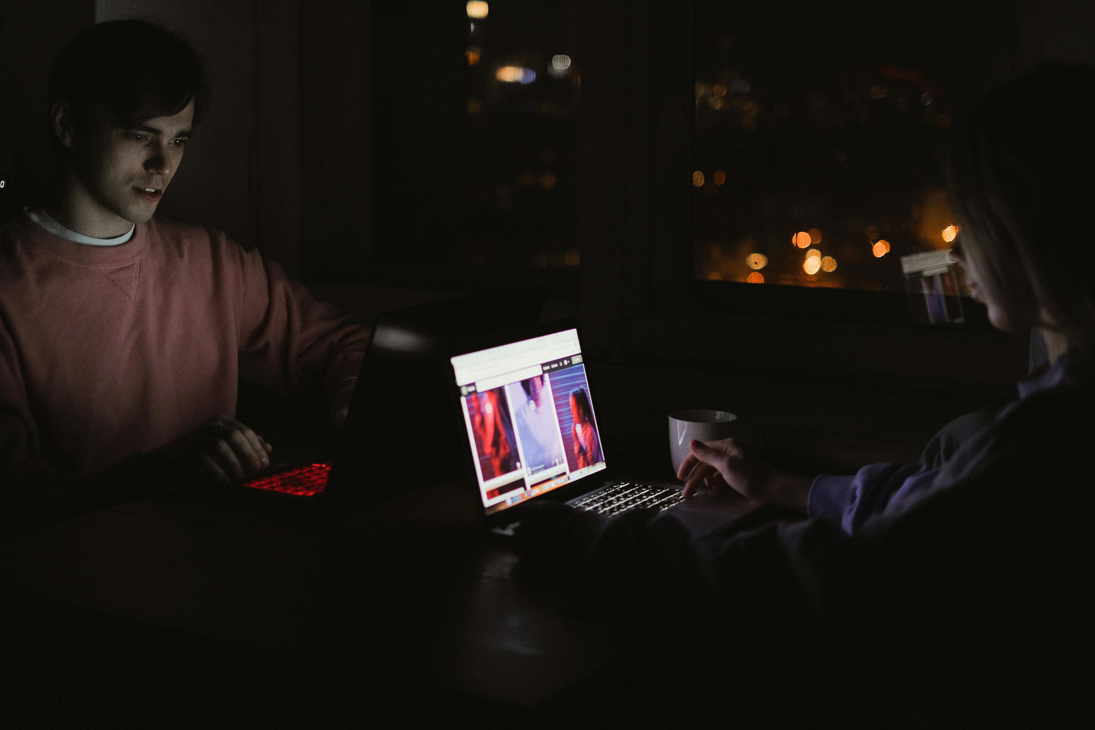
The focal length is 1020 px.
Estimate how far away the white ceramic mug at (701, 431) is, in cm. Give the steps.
Edges: (669, 432), (738, 432)
Real span ≈ 10.5 cm
Apparent span = 738 − 669 = 69 px
Distance = focal length × real span ÷ apparent span = 1020 × 10.5 ÷ 69 = 155.2 cm
